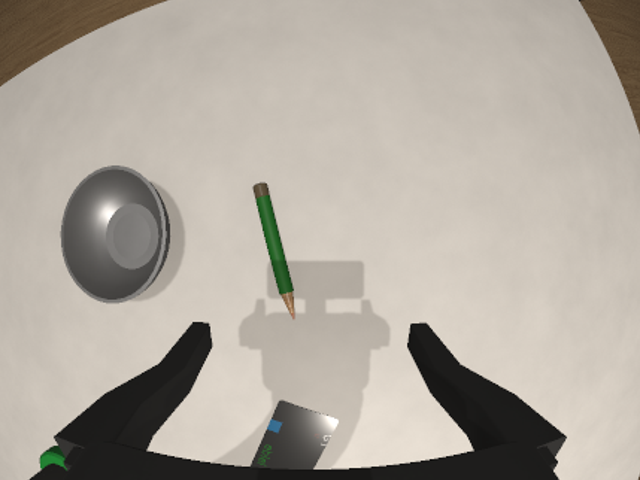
the marker @ (275, 245) z distance from camera (centimeters) ... 24.0
estimated depth of the card @ (294, 439) (centimeters) ... 24.6
the bowl @ (115, 234) depth (from camera) (centimeters) ... 24.5
measured depth of pixel (142, 237) (centimeters) ... 24.5
camera depth of pixel (394, 29) (centimeters) ... 26.1
pixel (582, 446) z-depth (centimeters) ... 25.2
pixel (27, 361) depth (centimeters) ... 24.1
